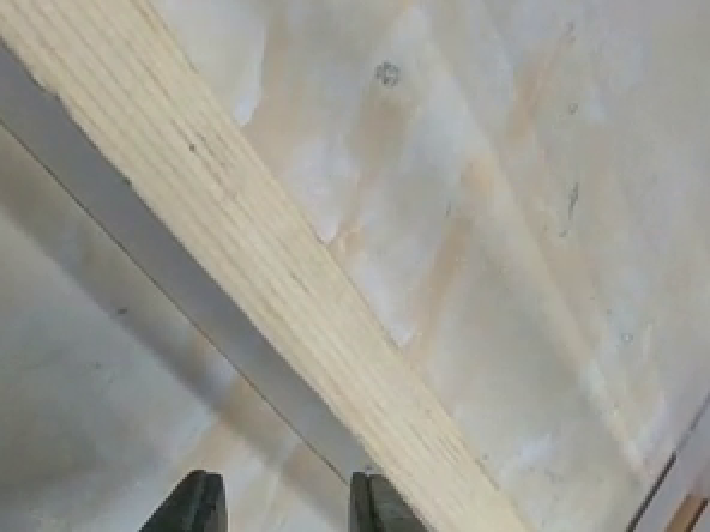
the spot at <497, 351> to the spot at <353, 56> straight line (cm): 7.9
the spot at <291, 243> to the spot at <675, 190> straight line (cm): 14.5
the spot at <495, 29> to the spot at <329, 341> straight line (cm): 7.1
